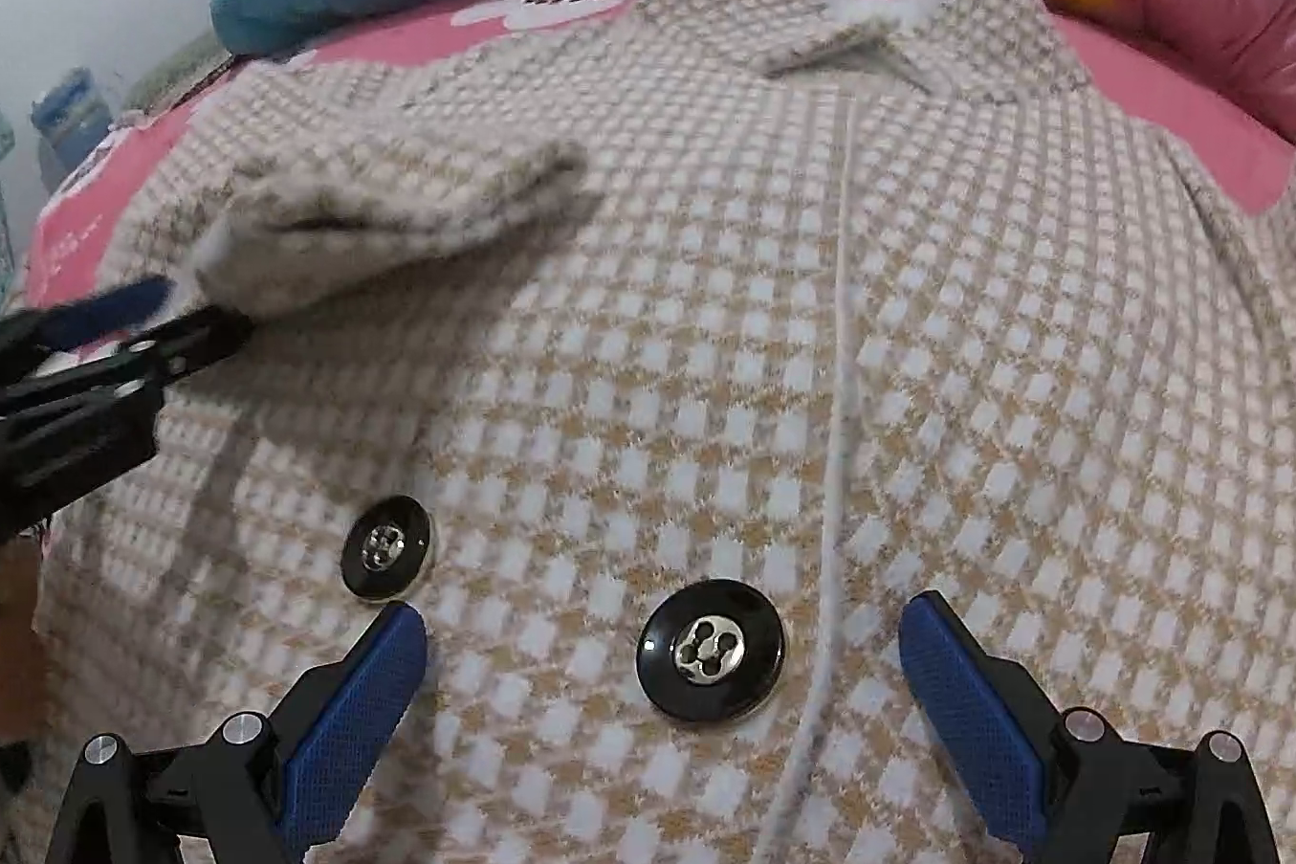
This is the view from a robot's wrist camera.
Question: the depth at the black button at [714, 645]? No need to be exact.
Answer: 9 cm

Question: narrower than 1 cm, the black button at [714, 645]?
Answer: no

